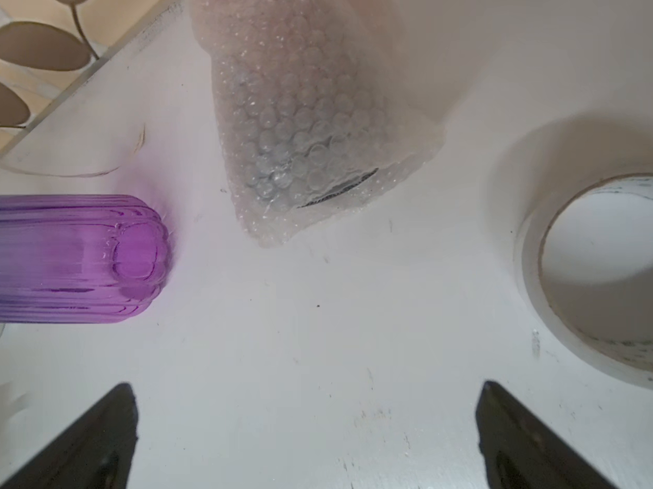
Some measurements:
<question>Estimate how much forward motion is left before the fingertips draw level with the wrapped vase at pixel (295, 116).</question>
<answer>It's 10.5cm.</answer>
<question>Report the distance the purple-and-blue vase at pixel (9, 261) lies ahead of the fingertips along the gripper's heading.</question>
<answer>About 11.5cm, forward only.</answer>
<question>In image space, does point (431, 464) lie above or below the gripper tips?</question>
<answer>Point (431, 464) appears below the gripper tips in the 2D image.</answer>
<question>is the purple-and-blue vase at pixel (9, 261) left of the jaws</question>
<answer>yes</answer>
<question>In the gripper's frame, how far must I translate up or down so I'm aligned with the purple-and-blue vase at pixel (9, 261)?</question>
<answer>Move the gripper 3.7cm down.</answer>
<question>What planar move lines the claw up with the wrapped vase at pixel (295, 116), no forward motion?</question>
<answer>You'd go 0.2cm to the left and 4.9cm up.</answer>
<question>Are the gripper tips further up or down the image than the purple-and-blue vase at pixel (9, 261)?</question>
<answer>In the image, the gripper tips appear further down.</answer>
